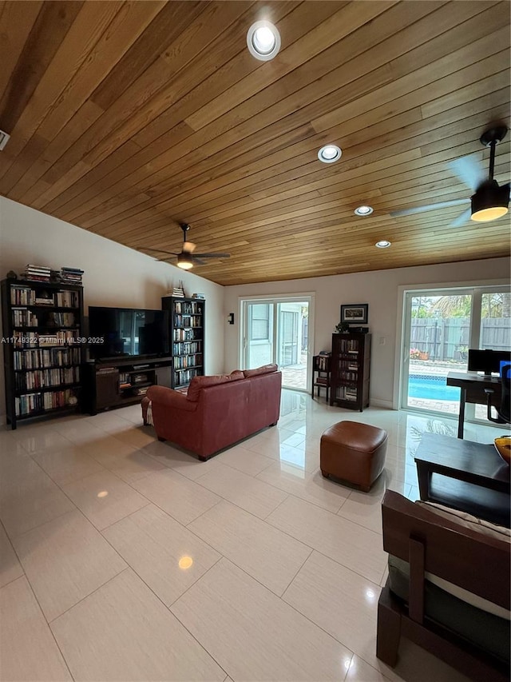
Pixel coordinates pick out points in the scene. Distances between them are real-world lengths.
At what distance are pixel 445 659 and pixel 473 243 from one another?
395 centimetres

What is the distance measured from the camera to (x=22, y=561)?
1647 mm

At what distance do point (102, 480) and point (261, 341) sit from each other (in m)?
4.59

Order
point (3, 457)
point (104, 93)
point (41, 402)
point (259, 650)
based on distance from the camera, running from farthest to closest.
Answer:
point (41, 402) > point (3, 457) > point (104, 93) > point (259, 650)

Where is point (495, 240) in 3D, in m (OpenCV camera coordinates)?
(2.87, -1.20, 3.28)

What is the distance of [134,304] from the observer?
519cm

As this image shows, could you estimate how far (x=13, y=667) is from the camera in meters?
1.14

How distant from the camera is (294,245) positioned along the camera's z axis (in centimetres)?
412

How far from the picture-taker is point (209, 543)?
178 cm

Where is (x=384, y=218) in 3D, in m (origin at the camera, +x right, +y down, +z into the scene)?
(1.46, -1.38, 3.10)

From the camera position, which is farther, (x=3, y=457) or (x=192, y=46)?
(x=3, y=457)

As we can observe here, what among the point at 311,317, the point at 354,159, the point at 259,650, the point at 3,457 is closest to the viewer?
the point at 259,650

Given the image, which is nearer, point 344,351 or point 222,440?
point 222,440

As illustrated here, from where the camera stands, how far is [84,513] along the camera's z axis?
204cm

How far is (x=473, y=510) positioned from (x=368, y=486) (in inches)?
28.5

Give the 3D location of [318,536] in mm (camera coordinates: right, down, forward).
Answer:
(425, 1322, 1857)

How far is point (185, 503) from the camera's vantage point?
85.3 inches

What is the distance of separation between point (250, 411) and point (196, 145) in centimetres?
270

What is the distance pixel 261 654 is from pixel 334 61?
300 centimetres

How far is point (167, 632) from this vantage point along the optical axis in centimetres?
128

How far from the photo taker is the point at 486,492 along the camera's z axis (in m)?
1.93

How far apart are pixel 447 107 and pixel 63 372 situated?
5.18 meters

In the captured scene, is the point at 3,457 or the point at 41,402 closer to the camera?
the point at 3,457
